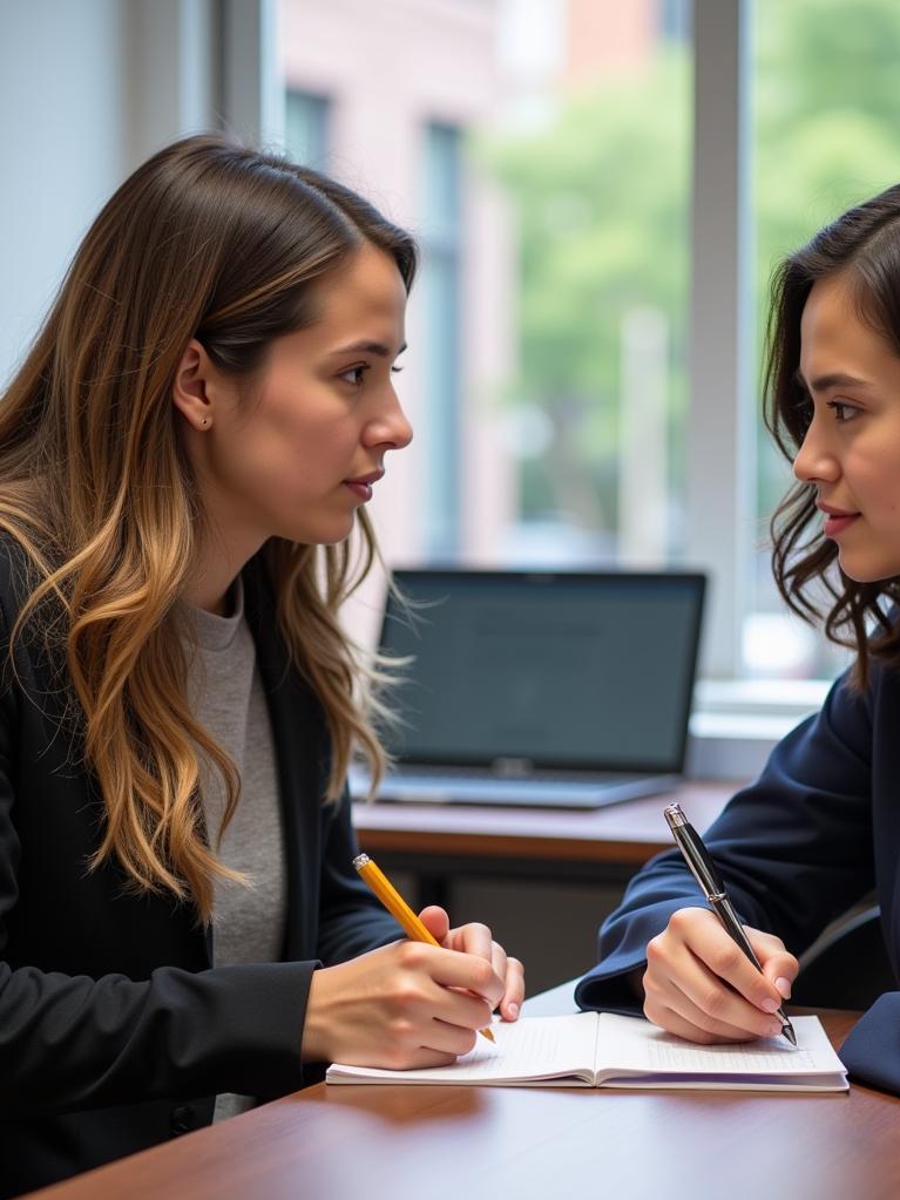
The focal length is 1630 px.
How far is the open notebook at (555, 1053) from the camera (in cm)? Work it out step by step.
Edge pixels: (332, 1066), (846, 1076)
Physical size: about 34.9 cm
Size in the image = sqrt((846 - 332)^2 + (1076 - 1066)^2) = 514 px
Depth = focal length * physical size / size in the image = 1630 * 34.9 / 514 = 110.7 cm
